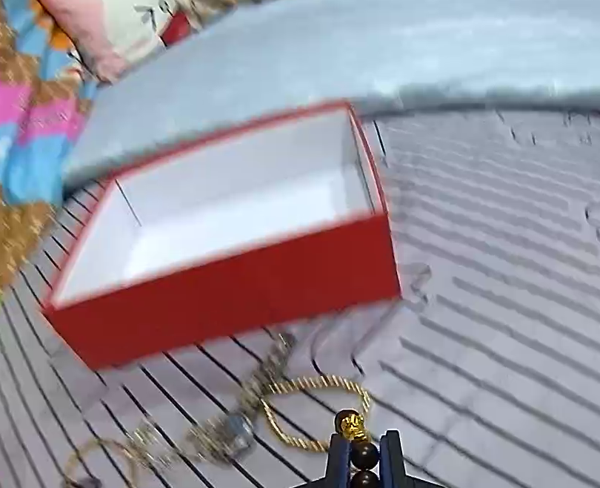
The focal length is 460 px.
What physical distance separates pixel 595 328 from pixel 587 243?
7.5cm

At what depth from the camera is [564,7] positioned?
0.731 meters

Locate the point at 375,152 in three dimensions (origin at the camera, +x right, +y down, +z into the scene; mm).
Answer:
(69, -88, 427)

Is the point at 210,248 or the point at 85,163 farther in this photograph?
the point at 85,163

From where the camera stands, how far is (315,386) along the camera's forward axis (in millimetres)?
245

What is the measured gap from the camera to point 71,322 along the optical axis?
0.277m

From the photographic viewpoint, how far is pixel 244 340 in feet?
0.943

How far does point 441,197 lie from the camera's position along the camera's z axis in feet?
1.134

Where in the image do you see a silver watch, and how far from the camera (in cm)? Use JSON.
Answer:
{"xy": [235, 431], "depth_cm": 23.0}

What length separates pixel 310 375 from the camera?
25.2cm

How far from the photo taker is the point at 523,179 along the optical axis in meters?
0.339

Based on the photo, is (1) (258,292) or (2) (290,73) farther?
(2) (290,73)

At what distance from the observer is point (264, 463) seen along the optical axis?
217 millimetres

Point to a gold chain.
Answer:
(316,412)

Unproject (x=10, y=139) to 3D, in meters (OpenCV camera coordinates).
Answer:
(-0.454, -0.185, 0.607)

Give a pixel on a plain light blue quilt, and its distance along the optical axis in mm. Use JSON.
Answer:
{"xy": [474, 52], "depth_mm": 530}

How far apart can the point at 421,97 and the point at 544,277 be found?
274 millimetres

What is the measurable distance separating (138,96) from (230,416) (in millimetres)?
670

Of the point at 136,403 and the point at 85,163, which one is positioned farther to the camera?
the point at 85,163

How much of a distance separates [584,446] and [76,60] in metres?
1.068
